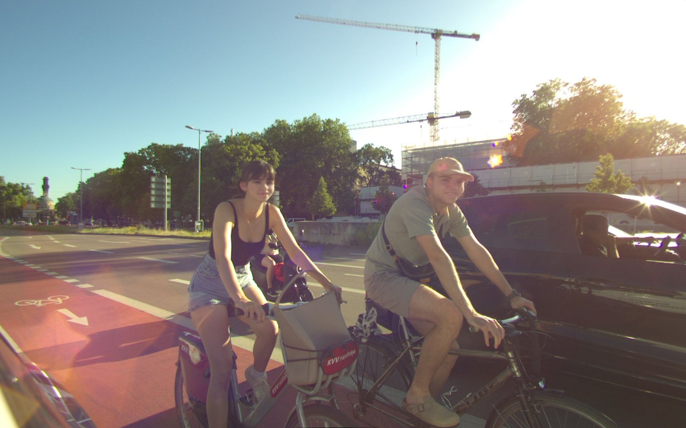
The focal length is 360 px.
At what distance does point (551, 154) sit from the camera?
48.3 meters

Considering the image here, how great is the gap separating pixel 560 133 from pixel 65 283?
5636cm

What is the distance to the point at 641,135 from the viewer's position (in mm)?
46232

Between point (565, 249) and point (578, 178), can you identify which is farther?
point (578, 178)

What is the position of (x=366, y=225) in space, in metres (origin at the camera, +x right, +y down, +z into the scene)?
(0.16, 0.07, 1.90)

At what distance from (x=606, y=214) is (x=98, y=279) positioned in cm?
1051

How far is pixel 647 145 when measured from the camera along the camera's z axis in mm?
53754

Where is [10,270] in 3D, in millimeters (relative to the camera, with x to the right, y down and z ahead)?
(-10149, 1731, 11070)

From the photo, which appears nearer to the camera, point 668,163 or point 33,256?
point 33,256

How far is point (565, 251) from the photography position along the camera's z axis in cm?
271

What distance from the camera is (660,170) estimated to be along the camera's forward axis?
37.4 m

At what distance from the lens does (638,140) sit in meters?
46.4

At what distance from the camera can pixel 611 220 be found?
3375 mm

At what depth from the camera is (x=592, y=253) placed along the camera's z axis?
103 inches

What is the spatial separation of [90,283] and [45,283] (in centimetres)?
111

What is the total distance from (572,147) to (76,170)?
66.7m

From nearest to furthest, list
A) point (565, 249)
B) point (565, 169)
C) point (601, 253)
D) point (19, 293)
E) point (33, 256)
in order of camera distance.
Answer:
point (601, 253) < point (565, 249) < point (19, 293) < point (33, 256) < point (565, 169)

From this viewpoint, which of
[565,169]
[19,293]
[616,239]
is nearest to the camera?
[616,239]

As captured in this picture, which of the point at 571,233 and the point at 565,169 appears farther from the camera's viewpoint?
the point at 565,169

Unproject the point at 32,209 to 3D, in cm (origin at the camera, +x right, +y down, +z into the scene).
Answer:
(-5846, -54, 6834)

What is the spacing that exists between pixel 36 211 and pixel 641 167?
9553cm

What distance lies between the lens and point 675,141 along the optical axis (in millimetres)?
52657

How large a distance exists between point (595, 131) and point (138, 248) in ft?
175
